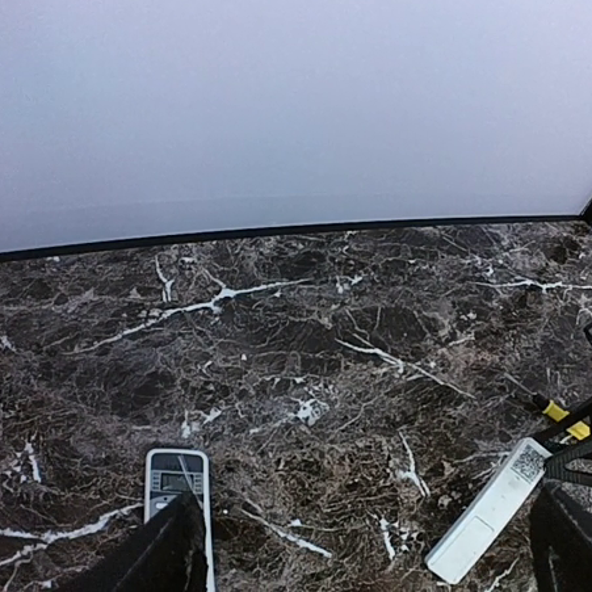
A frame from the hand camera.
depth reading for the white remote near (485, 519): 35 cm
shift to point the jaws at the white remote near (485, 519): 11 cm to the right and 25 cm down
